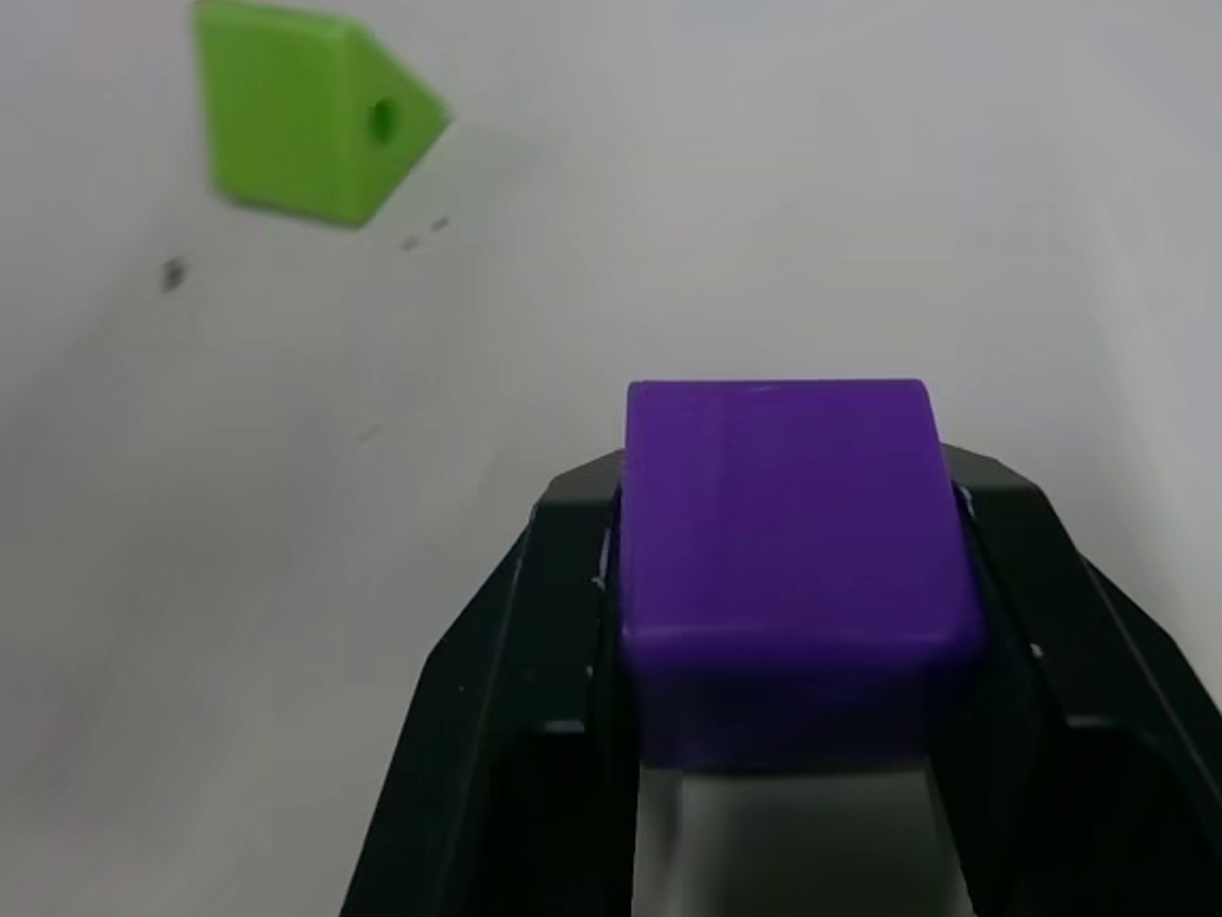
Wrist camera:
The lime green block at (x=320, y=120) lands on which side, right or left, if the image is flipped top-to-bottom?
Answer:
left
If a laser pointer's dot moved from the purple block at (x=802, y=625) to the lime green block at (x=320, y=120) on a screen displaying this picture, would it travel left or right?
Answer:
left
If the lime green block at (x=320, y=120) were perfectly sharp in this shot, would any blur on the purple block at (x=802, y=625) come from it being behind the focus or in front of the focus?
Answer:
in front of the focus
